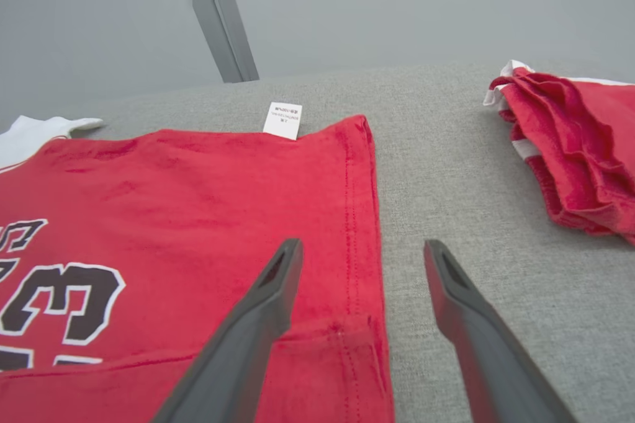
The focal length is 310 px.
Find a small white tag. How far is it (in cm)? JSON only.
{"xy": [280, 126], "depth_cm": 24.2}
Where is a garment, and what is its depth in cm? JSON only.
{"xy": [148, 219], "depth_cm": 20.1}
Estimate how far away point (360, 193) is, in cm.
20.3
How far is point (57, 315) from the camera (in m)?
0.164
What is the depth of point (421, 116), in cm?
26.3
